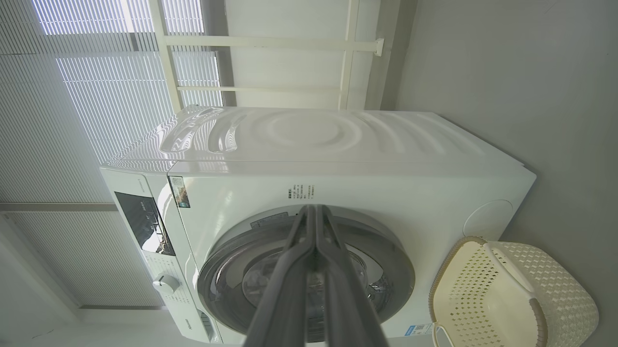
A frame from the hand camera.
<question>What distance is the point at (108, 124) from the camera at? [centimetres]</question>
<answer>roughly 148.4 cm</answer>
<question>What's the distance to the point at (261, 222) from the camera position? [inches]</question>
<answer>roughly 17.3 in</answer>
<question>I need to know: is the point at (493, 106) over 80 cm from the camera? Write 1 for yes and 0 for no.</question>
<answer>0</answer>
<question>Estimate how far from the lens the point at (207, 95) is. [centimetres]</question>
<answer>roughly 132.8 cm</answer>
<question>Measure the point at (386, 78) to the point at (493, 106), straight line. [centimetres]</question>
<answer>roughly 59.9 cm</answer>
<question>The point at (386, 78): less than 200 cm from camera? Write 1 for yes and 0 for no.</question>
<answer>1</answer>
